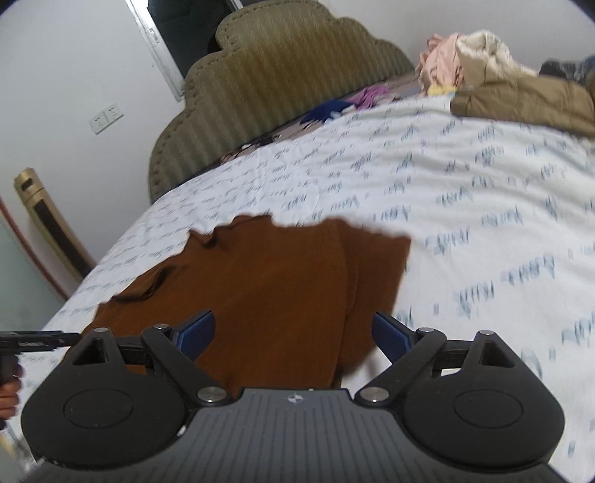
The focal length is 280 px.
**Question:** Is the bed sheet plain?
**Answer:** No, it's patterned.

**Question:** In this photo, does the padded olive headboard at (283, 89) lie less than 300 centimetres from the point the shot was taken from?
**Answer:** Yes.

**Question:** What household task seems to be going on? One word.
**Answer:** Folding

**Question:** How do the surface at (277, 101) and the surface at (141, 379) compare, which is closer to the camera?
**Answer:** surface at (141, 379)

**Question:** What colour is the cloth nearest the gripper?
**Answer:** Rusty brown

